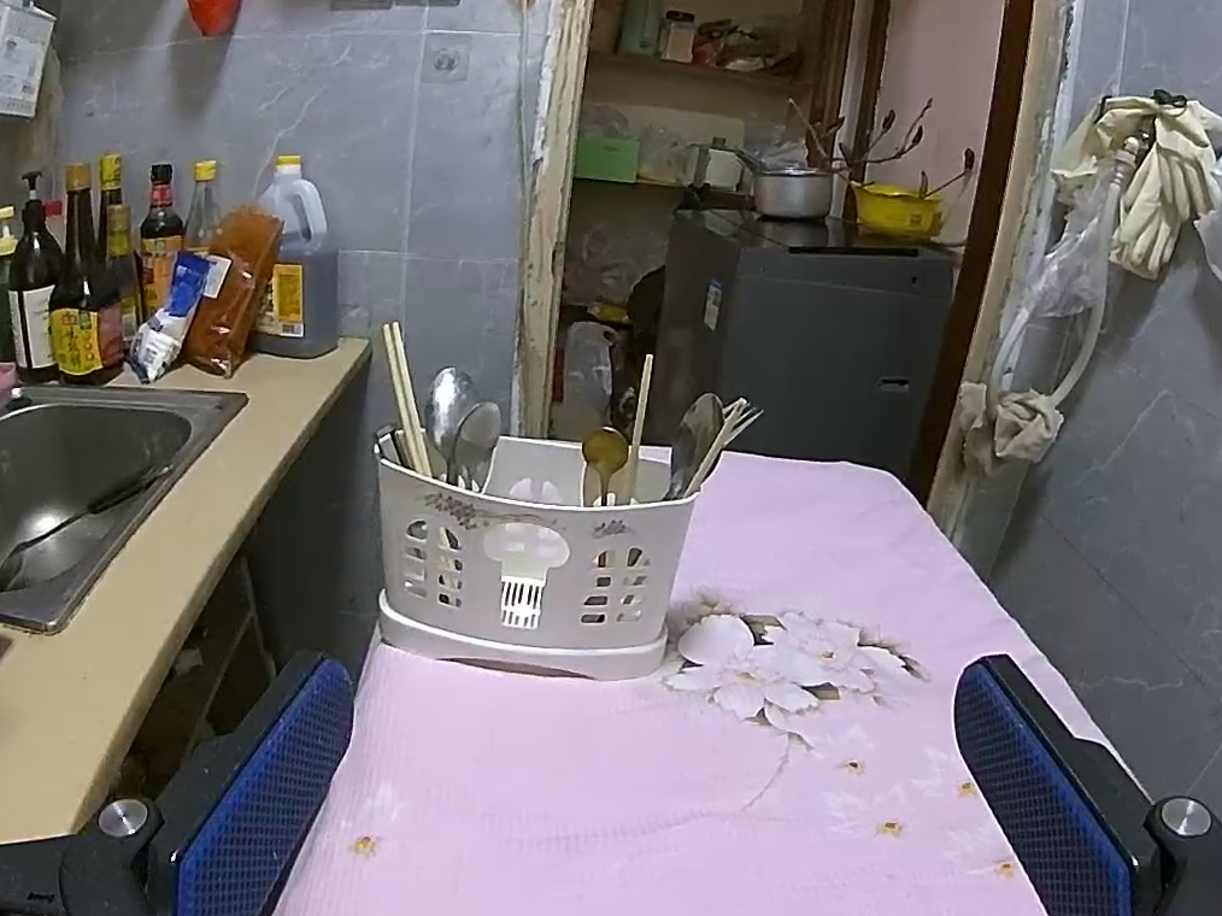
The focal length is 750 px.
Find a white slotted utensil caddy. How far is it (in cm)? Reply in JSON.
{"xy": [501, 580], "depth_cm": 41.5}
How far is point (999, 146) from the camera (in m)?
1.04
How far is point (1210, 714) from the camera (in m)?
0.71
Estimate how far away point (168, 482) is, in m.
0.55
